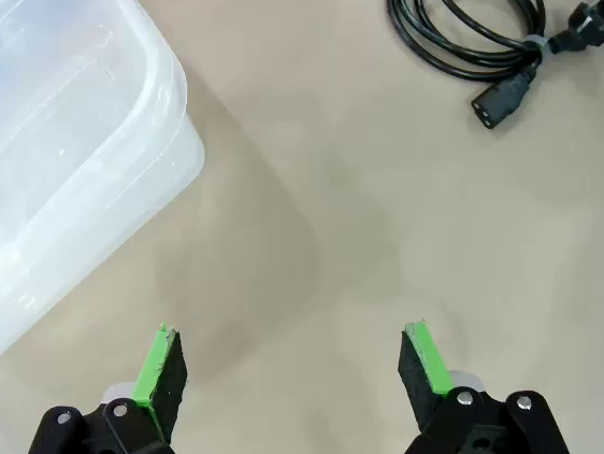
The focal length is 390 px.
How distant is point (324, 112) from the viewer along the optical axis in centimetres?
25.6

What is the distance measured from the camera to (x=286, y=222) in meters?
0.249

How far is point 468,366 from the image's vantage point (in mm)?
227

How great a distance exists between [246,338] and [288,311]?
0.033m

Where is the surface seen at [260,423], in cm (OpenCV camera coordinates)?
(-2.7, 12.9, 23.4)

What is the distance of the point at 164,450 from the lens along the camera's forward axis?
7.6cm

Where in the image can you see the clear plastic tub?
[47, 153]

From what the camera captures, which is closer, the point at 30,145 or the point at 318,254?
the point at 318,254

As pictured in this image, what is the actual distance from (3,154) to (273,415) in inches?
12.21

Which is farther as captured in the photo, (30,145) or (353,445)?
(30,145)

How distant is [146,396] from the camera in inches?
3.88

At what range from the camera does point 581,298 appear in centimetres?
22.4

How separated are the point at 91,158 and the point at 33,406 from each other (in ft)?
0.841

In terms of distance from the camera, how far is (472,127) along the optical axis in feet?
0.806

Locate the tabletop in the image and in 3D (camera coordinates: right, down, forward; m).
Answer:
(328, 194), at (0.017, -0.021, 0.249)

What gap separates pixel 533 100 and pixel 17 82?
1.344 ft

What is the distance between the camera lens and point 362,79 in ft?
0.843

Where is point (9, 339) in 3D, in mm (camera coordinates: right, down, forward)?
(-224, 85, 230)
